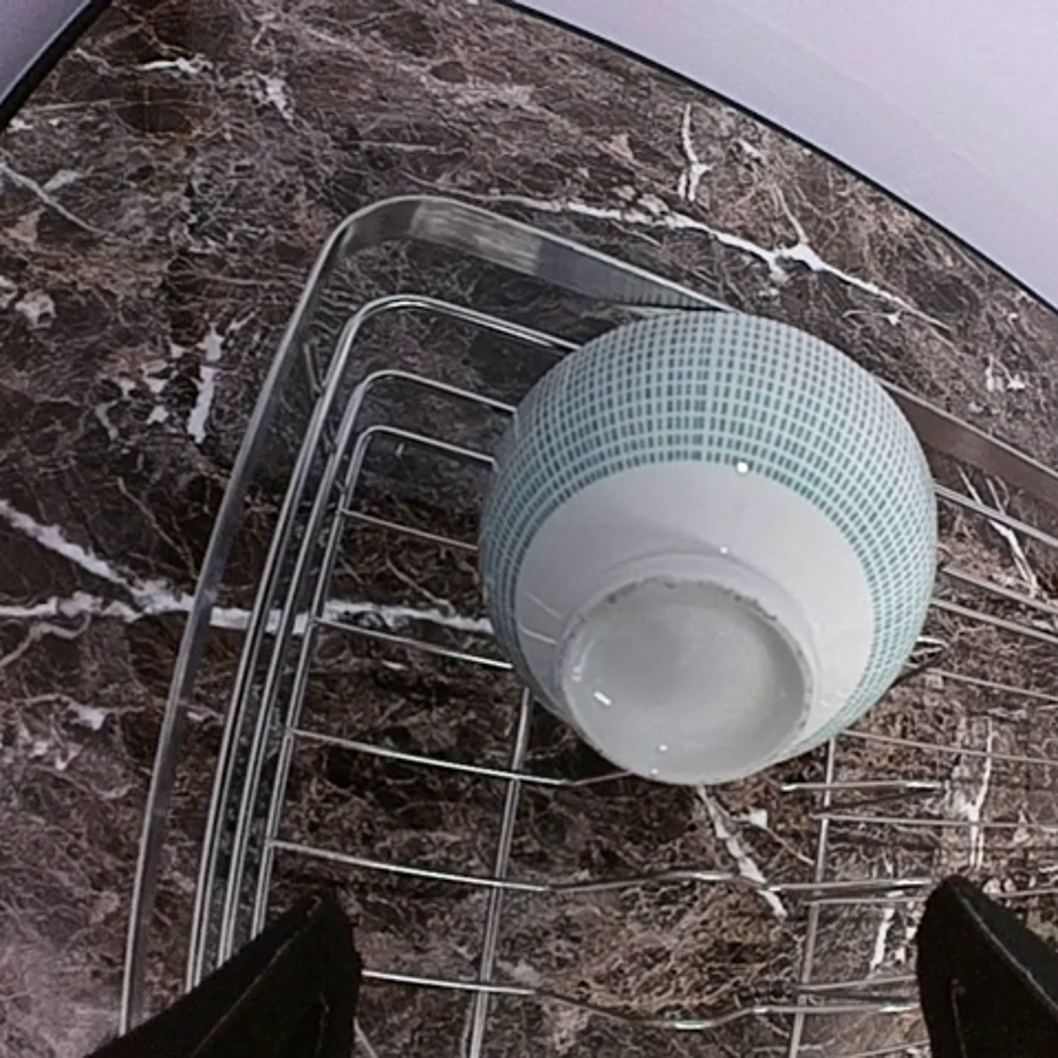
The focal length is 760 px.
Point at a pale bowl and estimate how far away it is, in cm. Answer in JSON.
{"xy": [708, 538], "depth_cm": 12.7}
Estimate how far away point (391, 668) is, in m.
0.217
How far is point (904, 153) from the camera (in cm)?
40.1
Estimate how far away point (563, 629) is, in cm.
13.5
